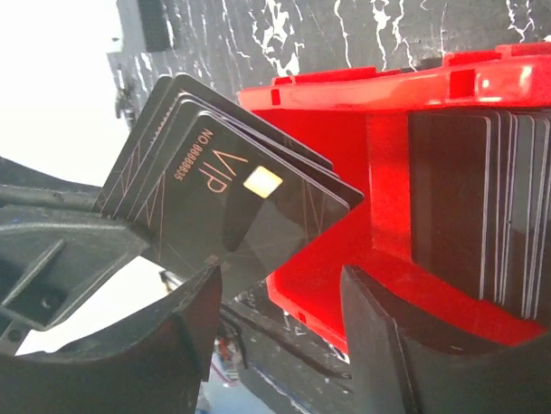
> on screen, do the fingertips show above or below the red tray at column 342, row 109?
below
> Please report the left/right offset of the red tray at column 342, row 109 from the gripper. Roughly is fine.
2 centimeters right
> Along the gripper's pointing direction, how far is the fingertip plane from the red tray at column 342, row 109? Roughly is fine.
4 centimeters
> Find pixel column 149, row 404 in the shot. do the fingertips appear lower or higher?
higher
